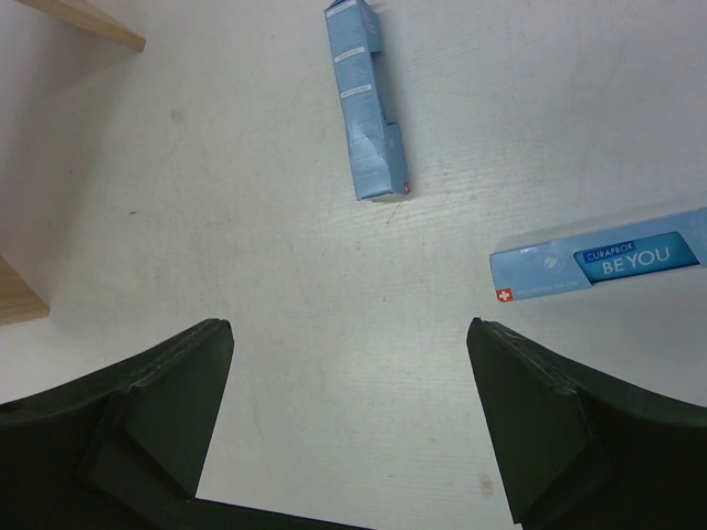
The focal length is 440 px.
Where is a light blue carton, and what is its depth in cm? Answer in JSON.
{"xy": [664, 243], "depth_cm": 27.6}
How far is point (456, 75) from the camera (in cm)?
34.8
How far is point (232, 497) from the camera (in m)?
0.49
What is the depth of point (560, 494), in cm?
8.4
